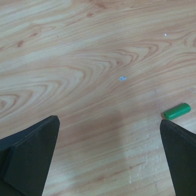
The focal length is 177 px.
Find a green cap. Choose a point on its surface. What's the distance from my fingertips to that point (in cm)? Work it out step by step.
Where the fingertips would meet: at (108, 121), depth ~ 14.9 cm
Green cap: at (176, 111), depth ~ 21.0 cm
Ahead = object depth - fingertip depth = 21.0 - 14.9 = 6.1 cm
Right of the fingertips ~ 8.1 cm
Down from the fingertips ~ -0.4 cm
Total distance = sqrt(ahead**2 + right**2 + down**2) = sqrt(6.1**2 + 8.1**2 + (-0.4)**2) = 10.1 cm
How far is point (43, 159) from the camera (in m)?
0.12
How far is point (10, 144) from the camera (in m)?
0.09
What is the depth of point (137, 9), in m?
0.23
